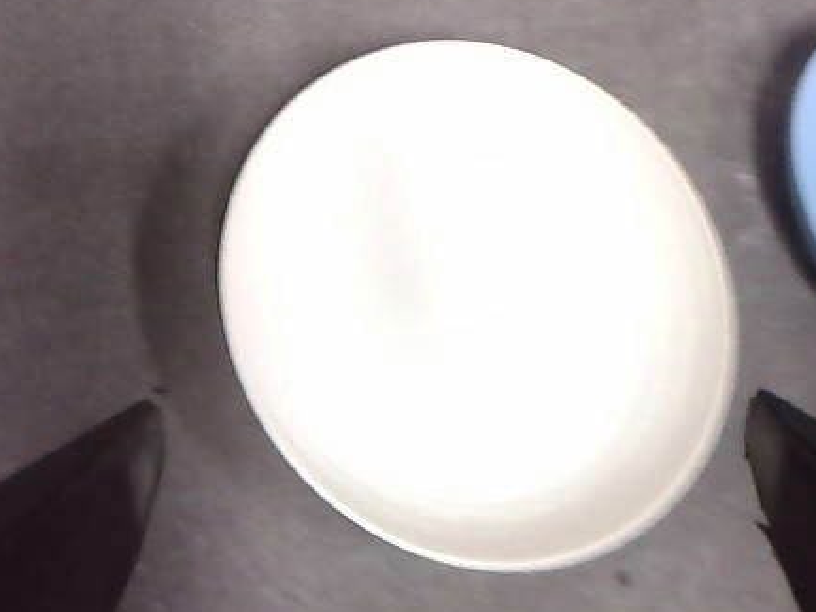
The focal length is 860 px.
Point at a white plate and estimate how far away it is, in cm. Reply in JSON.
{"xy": [478, 297], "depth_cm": 34.6}
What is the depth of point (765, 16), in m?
0.45
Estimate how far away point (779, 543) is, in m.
0.11
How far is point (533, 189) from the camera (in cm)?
37.0
